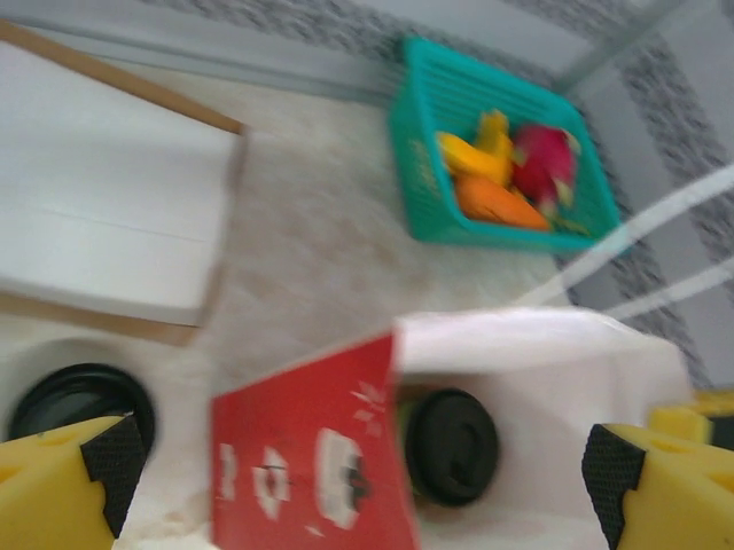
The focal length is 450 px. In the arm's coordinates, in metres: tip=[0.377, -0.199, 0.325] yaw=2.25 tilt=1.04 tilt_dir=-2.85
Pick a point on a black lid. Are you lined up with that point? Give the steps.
Black lid: at (452, 446)
Spot straight below the gripper: (132, 483)
Offset right in the image ≈ 0.194 m
Offset up in the image ≈ 0.028 m
Image right, in the arm's axes = (cos(yaw), sin(yaw)) = (cos(2.25), sin(2.25)) = (-0.628, 0.778)
Image up, in the arm's axes = (-sin(yaw), cos(yaw)) = (-0.778, -0.628)
Move = offset right × image right + offset up × image up = 0.194 × (-0.628, 0.778) + 0.028 × (-0.778, -0.628) = (-0.144, 0.133) m
Goal = tip + move = (0.377, -0.199) + (-0.144, 0.133) = (0.233, -0.066) m
Distance to move = √((-0.144)² + 0.133²) = 0.196 m
Lined up (within 0.02 m)? 0.196 ≥ 0.02, so no
